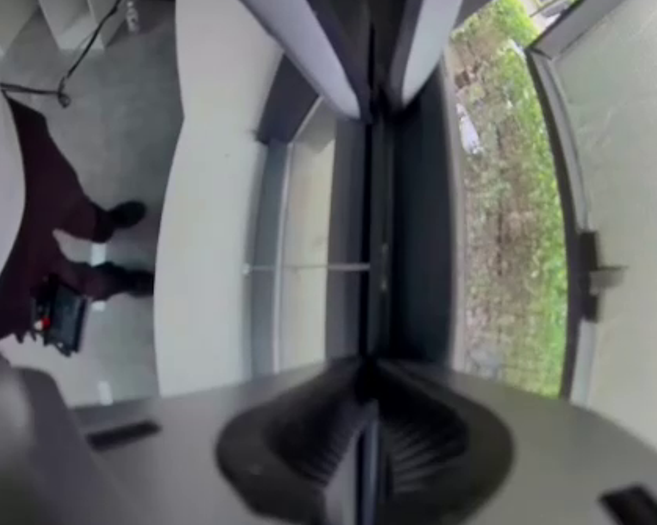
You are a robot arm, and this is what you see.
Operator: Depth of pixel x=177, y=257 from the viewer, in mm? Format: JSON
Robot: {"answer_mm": 669}
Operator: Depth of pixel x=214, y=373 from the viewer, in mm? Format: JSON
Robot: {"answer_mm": 698}
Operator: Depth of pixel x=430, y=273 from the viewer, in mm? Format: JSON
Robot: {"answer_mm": 104}
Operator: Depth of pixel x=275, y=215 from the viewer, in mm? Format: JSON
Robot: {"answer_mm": 745}
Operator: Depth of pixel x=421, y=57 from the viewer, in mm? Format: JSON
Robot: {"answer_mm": 74}
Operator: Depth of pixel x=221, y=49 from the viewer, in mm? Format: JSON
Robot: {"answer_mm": 399}
